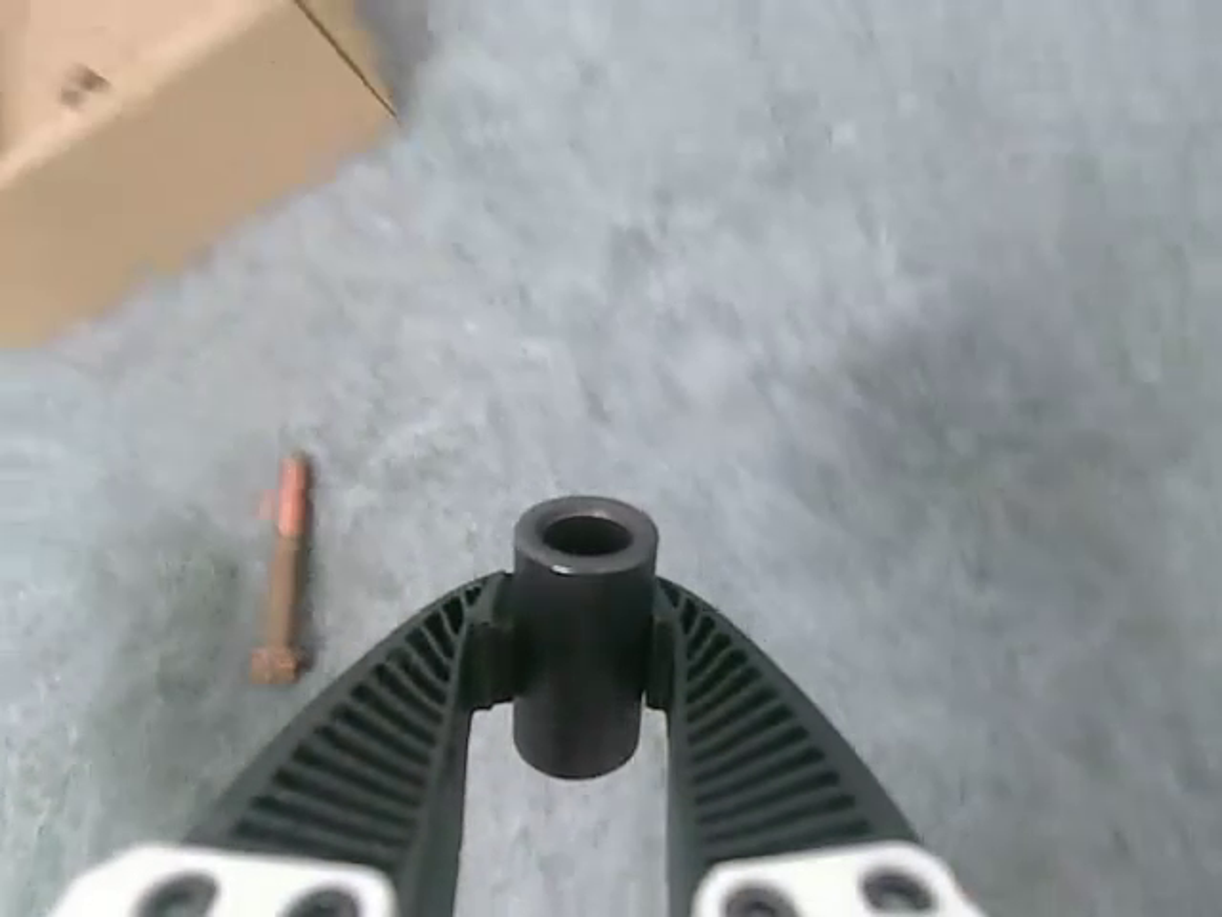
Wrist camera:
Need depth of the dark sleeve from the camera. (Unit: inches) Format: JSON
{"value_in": 4.5}
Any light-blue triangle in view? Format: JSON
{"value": false}
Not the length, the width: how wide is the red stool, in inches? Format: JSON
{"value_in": null}
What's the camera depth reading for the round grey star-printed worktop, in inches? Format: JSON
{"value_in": null}
